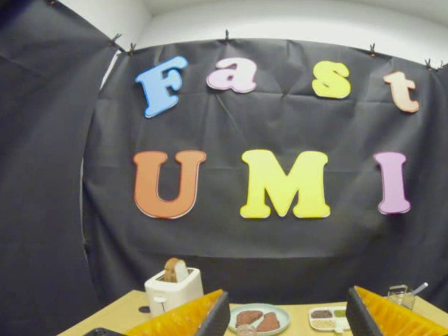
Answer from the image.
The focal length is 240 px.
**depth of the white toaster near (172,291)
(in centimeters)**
It's 55.5 cm away.

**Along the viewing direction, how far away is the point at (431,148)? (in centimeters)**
86.8 cm from the camera.

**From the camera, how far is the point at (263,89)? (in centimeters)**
The depth is 104.5 cm.

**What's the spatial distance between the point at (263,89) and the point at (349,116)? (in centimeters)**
Roughly 41.3 cm.

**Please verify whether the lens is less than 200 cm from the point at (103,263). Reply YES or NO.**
YES

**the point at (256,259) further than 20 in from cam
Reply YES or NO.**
YES

